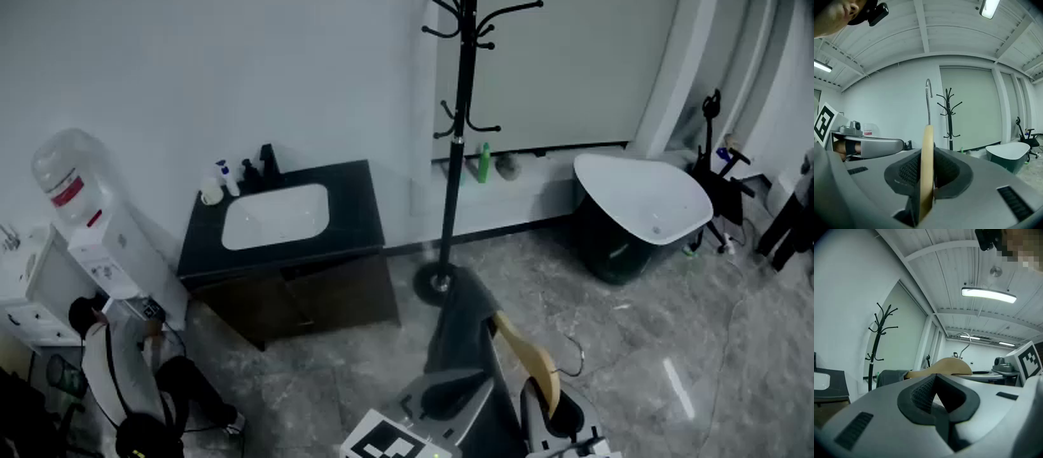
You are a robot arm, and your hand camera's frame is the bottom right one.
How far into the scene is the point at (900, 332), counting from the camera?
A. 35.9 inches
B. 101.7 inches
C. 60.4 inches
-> C
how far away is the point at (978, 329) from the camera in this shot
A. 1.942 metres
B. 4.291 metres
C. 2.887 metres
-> C
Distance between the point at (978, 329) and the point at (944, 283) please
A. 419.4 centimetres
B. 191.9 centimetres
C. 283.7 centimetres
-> C
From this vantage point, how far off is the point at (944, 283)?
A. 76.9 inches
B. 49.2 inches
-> B
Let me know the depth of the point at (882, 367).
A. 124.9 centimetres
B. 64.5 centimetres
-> A
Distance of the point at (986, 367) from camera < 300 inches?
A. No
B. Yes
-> B
